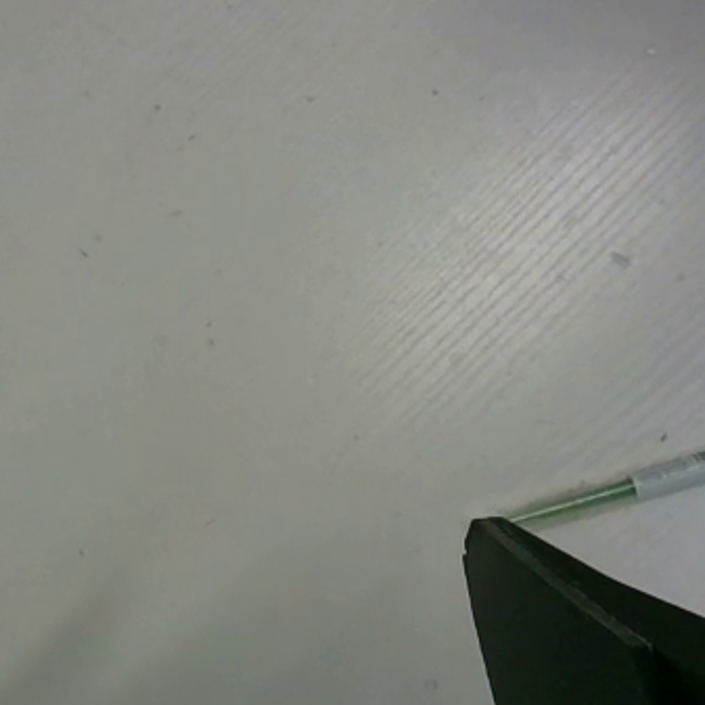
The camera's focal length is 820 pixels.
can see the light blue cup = No
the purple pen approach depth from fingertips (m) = Purple pen not visible
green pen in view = Yes
